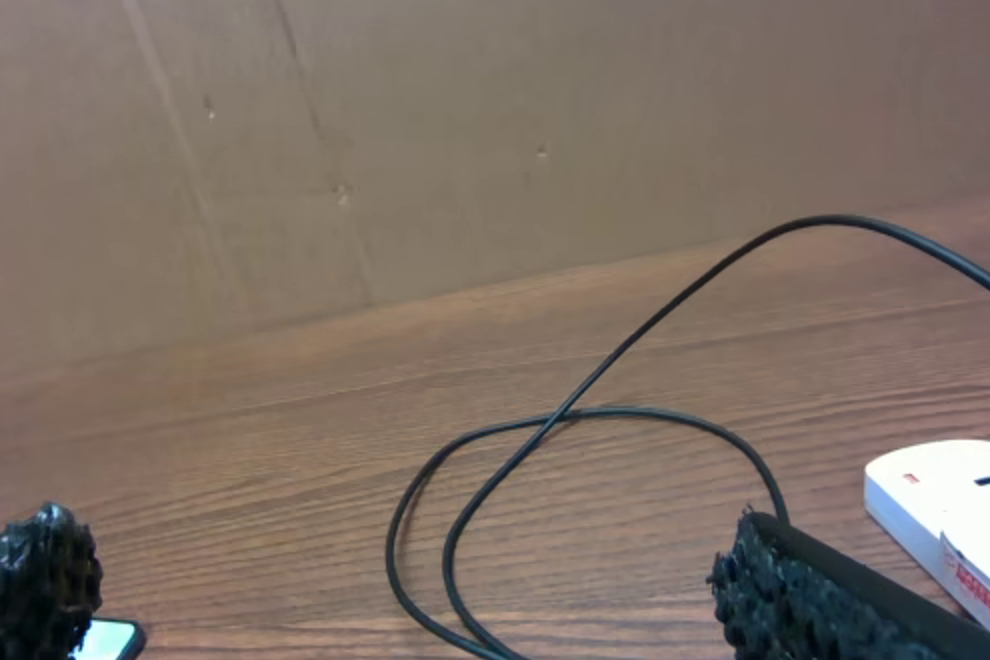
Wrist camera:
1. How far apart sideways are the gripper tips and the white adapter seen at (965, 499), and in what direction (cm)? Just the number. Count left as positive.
-22.0
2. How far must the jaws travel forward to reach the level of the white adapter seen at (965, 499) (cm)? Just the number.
13.4
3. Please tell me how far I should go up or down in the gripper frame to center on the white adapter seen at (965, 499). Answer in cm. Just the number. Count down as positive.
10.8
